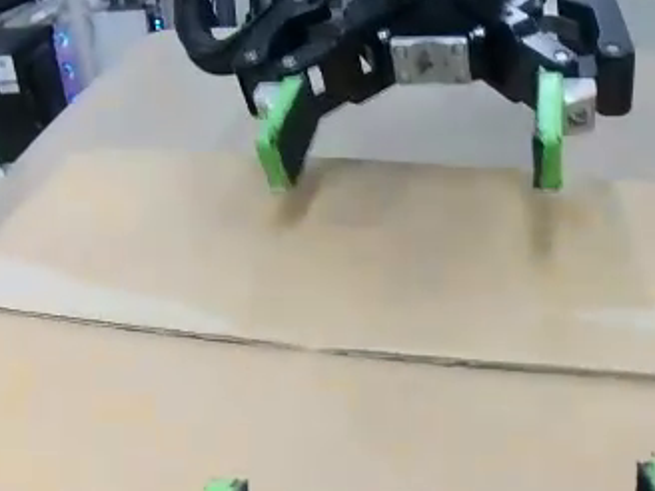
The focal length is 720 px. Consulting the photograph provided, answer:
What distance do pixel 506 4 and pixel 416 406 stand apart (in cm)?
17.7

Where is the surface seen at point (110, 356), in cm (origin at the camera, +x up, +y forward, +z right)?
(-3.1, 20.0, -6.3)

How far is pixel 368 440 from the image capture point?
168 mm

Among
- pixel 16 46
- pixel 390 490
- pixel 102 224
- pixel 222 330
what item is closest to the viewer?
pixel 390 490

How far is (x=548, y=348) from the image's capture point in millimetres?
187

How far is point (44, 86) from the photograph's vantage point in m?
2.00

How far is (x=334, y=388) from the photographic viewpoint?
0.18 meters

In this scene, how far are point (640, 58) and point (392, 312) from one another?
1.919 feet

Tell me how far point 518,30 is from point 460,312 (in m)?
0.12

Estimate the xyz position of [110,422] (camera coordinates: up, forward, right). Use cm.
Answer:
(-4.5, 18.0, -5.8)

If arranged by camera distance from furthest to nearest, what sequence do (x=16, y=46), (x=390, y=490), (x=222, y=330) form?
1. (x=16, y=46)
2. (x=222, y=330)
3. (x=390, y=490)

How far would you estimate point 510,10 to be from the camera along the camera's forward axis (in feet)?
0.89

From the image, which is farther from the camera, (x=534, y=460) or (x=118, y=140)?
(x=118, y=140)

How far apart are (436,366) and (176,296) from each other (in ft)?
0.29

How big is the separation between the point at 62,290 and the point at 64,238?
0.04m

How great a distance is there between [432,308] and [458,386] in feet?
0.14

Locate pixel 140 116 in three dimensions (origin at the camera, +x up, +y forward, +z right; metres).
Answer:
(0.109, 0.592, -0.159)

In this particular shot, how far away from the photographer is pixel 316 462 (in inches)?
6.50

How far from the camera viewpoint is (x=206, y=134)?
1.836ft

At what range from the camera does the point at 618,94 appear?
0.24 metres

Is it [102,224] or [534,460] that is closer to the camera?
[534,460]

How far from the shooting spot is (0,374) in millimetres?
197

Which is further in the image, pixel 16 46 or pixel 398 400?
pixel 16 46
